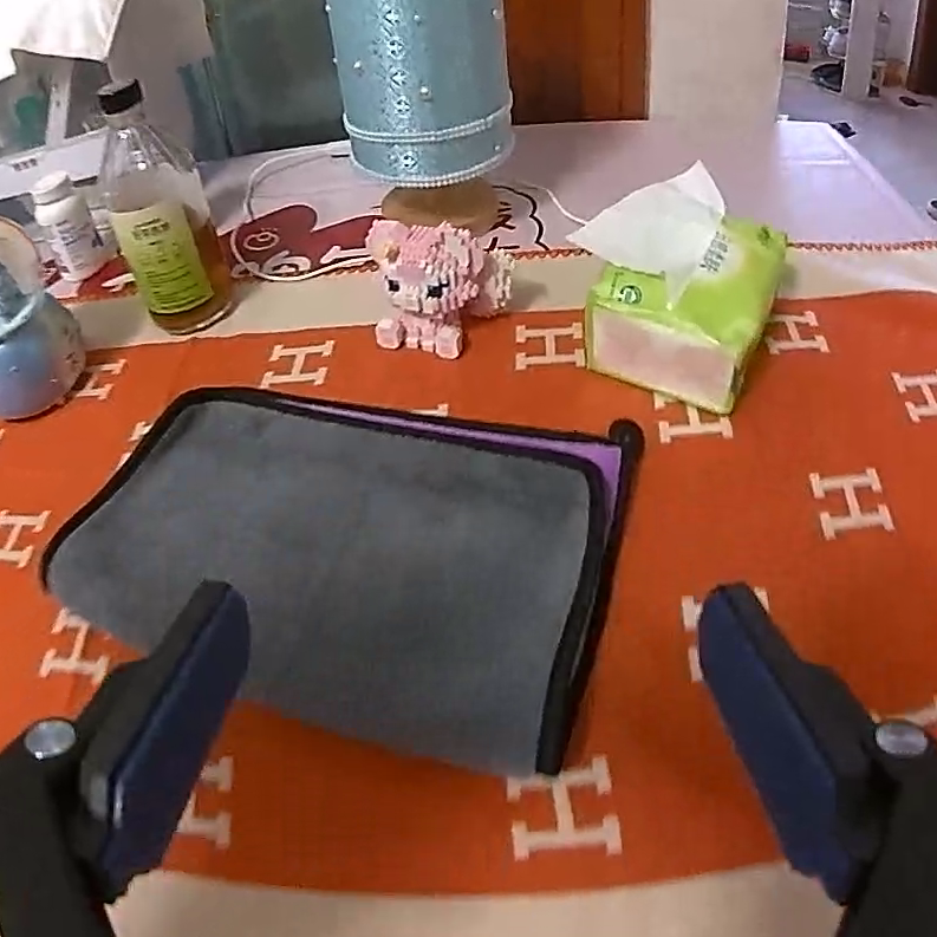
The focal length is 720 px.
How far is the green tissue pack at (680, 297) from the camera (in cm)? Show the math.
Real size ≈ 10.3 cm
Edge pixels: (604, 270), (764, 328)
Size in pixels = sqrt((764 - 604)^2 + (328 - 270)^2) = 170 px
Depth = focal length * real size / size in pixels = 720 * 10.3 / 170 = 43.6 cm
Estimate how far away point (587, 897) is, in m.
0.244
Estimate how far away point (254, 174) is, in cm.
72.1
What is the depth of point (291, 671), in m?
0.319
